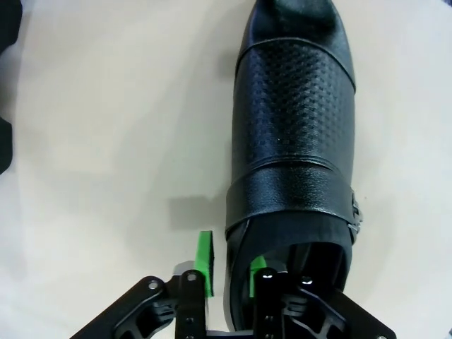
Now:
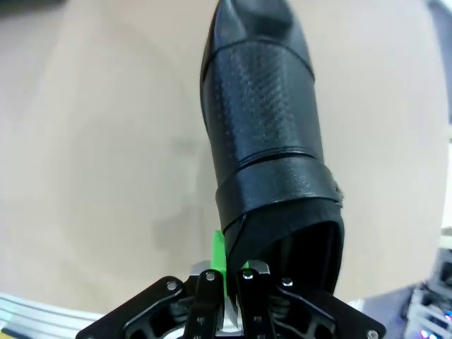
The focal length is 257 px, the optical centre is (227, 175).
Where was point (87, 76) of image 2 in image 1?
[62, 262]
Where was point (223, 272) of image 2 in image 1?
on the gripper
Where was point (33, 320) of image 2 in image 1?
out of view
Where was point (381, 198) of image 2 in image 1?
out of view
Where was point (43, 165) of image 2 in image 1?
[53, 316]
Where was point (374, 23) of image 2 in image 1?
[448, 144]
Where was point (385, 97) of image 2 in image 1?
[422, 254]
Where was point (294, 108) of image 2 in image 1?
moved
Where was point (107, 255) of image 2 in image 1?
out of view
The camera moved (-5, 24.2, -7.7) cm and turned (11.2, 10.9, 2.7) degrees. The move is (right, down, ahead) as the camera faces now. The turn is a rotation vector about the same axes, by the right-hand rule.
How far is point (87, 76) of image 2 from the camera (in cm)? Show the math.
Match in image 1: (62, 262)
Lens distortion: too large to triangulate
Depth ≈ 23.6 cm
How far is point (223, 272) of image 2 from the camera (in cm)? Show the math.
Match in image 1: it moves with the camera, so can't triangulate
Depth ≈ 12.0 cm
